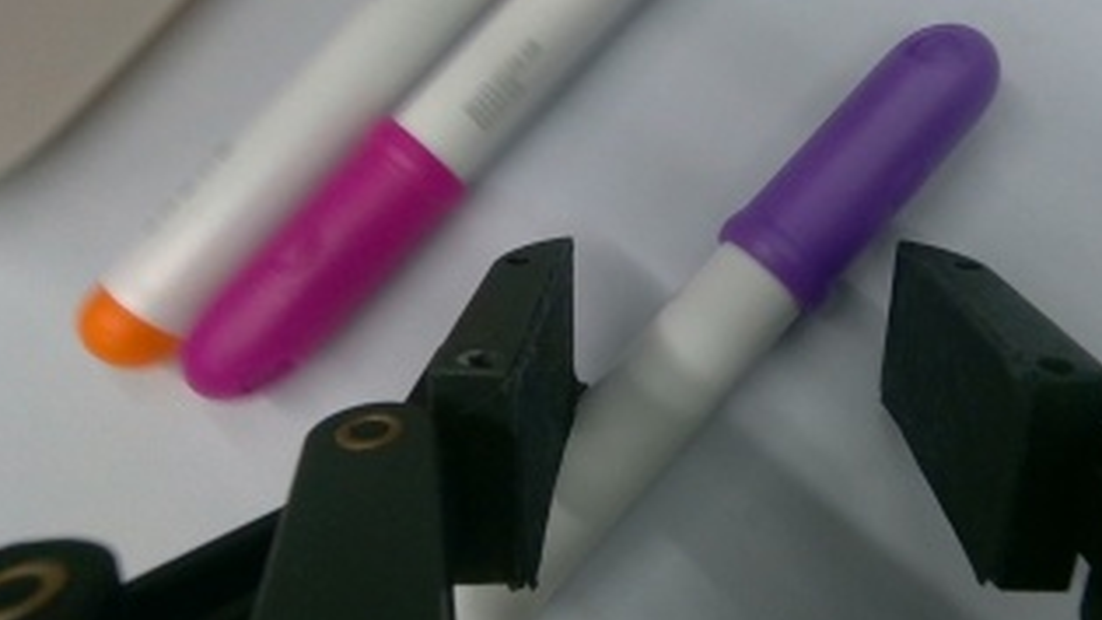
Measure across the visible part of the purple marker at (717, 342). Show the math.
Actual size ≈ 1.4 cm
Edges: (672, 300), (746, 369)
Size in the image = √((746 − 672)² + (369 − 300)²) = 101 px
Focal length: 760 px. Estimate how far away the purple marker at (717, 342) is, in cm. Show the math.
Distance from the camera = focal length × actual size ÷ size in the image = 760 × 1.4 ÷ 101 = 10.5 cm
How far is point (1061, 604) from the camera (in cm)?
9.7
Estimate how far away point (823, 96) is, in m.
0.123
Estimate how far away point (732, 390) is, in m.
0.114
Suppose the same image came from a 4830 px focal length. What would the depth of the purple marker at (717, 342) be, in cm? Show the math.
Distance from the camera = focal length × actual size ÷ size in the image = 4830 × 1.4 ÷ 101 = 67.0 cm
